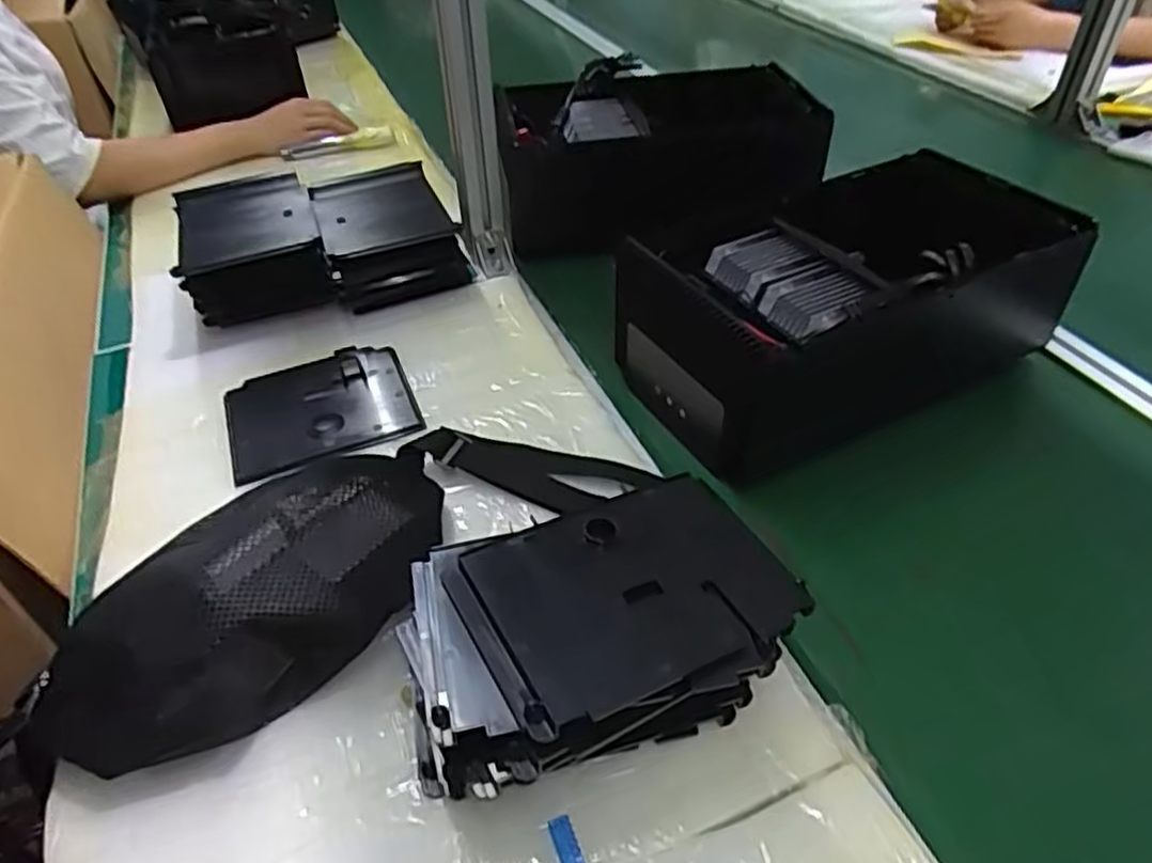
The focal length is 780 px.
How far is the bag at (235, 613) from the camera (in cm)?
48.6
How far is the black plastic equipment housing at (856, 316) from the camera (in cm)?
67.1
